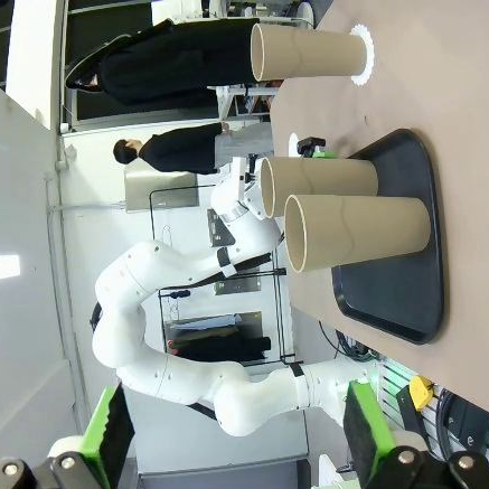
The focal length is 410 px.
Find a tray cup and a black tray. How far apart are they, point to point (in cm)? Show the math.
Tray cup: pixel (331, 229), depth: about 40.4 cm
Black tray: pixel (394, 295), depth: about 53.4 cm
Gap across the image: about 14.5 cm
Depth gap = 53.4 - 40.4 = 13.0 cm
Straight-line distance = sqrt(gap across the image^2 + depth gap^2) = sqrt(14.5^2 + 13.0^2) = 19.5 cm
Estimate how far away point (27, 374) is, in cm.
329.0
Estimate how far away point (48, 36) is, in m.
3.929
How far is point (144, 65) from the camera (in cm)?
225.1
